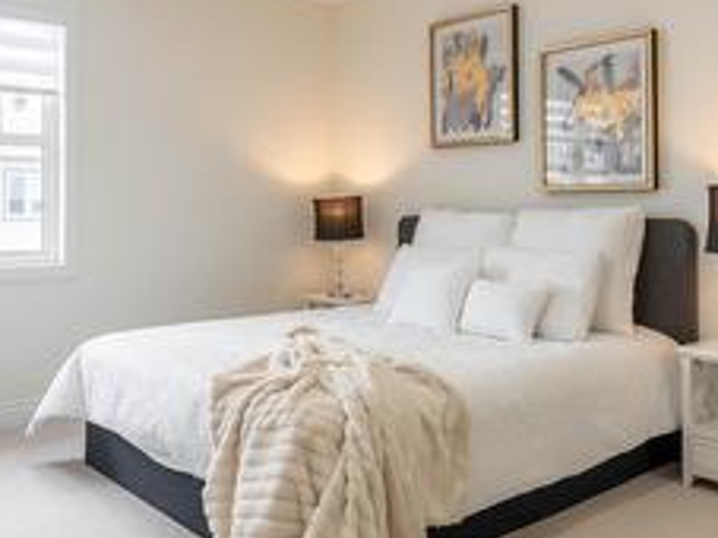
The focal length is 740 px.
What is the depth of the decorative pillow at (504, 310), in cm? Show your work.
Edge pixels: (461, 310), (544, 310)
True span: about 36.3 cm
Apparent span = 544 - 461 = 83 px
Distance from the camera = focal length * true span / apparent span = 740 * 36.3 / 83 = 323.6 cm
